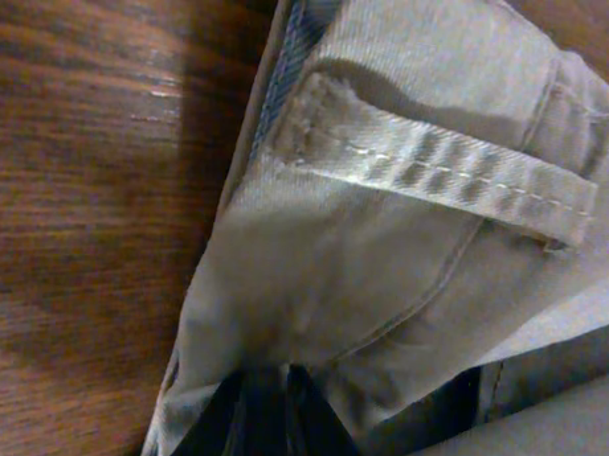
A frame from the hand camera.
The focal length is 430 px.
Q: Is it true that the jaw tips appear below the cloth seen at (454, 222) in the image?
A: Yes
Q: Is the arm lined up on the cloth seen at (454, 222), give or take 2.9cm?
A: No
